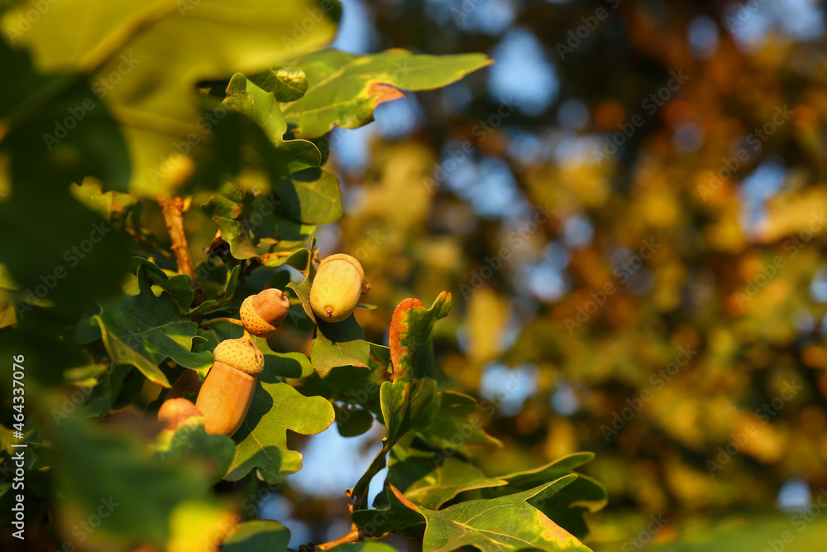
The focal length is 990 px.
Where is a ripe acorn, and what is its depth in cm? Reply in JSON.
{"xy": [230, 386], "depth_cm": 27.3}
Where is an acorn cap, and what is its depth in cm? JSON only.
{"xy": [240, 356], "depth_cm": 28.2}
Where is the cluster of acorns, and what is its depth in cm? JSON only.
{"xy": [249, 358], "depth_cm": 28.2}
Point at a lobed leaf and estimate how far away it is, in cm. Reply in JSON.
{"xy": [366, 85], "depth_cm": 33.9}
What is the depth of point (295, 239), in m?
0.331
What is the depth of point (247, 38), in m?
0.223
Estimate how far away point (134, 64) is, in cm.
22.3
